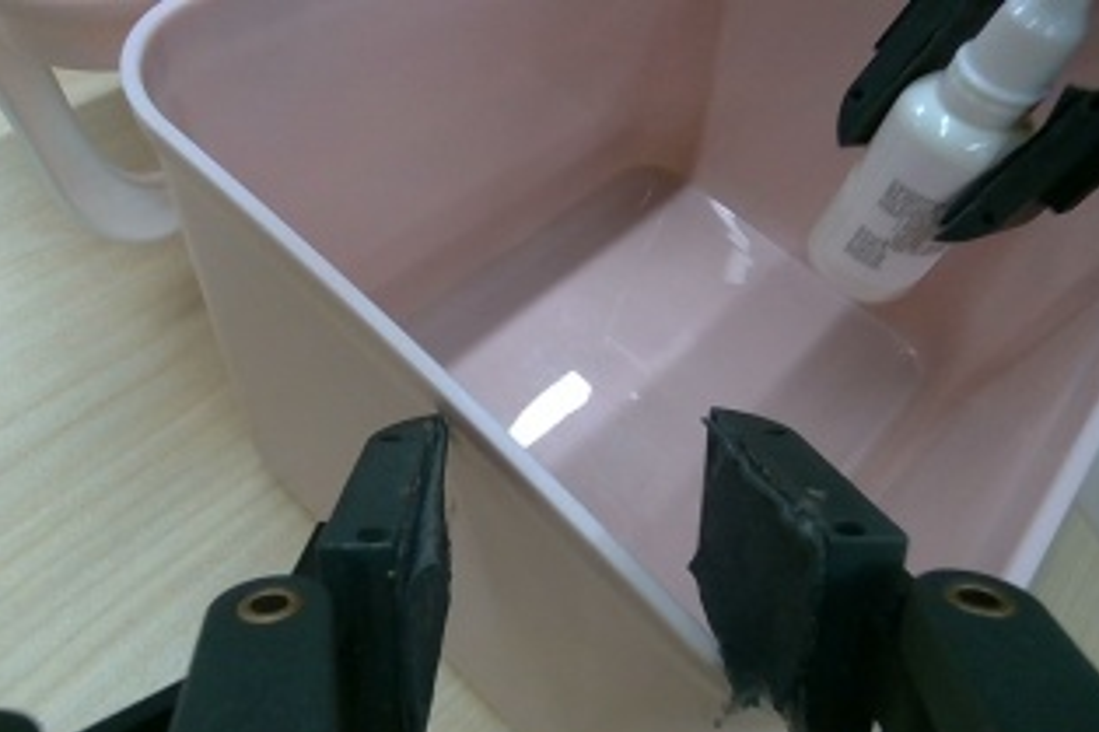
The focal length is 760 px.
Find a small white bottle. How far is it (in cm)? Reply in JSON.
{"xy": [929, 166], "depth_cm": 17.6}
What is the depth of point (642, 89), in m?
0.289
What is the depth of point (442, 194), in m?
0.242
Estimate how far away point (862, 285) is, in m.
0.213
